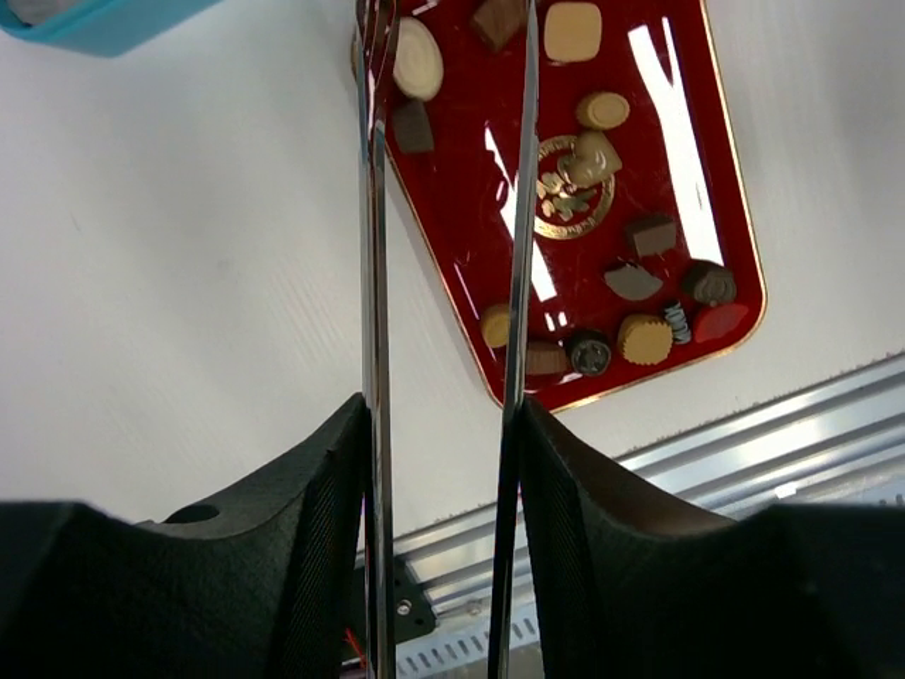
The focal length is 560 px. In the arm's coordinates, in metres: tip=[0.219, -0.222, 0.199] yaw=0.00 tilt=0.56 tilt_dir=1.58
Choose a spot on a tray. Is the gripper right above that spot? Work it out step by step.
Tray: at (644, 170)
Where the gripper would land: (444, 281)
Gap right in the image: about 0.108 m
Gap up in the image: about 0.060 m
Image right, in the arm's axes = (cos(yaw), sin(yaw)) = (cos(0.00), sin(0.00)) = (1.000, 0.000)
Image up, in the arm's axes = (-sin(yaw), cos(yaw)) = (0.000, 1.000)
Move = gap right * image right + gap up * image up = 0.108 * (1.000, 0.000) + 0.060 * (0.000, 1.000) = (0.108, 0.060) m
Goal = tip + move = (0.219, -0.222) + (0.108, 0.060) = (0.327, -0.162) m
Length of the move = sqrt(0.108^2 + 0.060^2) = 0.124 m
Lined up (within 0.02 m)? 0.124 >= 0.02, so no
